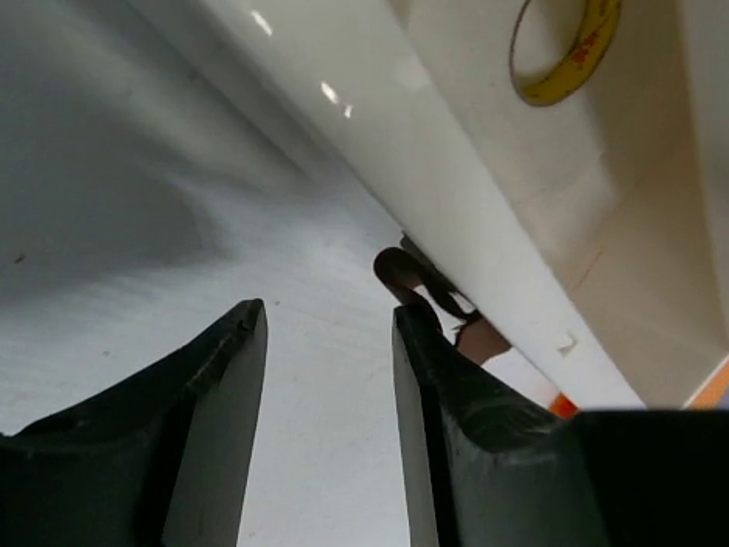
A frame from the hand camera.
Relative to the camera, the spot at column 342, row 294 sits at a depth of 0.19 m.
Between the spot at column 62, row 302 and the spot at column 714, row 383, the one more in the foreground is the spot at column 62, row 302.
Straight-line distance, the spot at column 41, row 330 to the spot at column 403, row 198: 0.09 m.
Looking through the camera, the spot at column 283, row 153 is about 0.15 m away.
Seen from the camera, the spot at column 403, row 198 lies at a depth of 0.11 m.
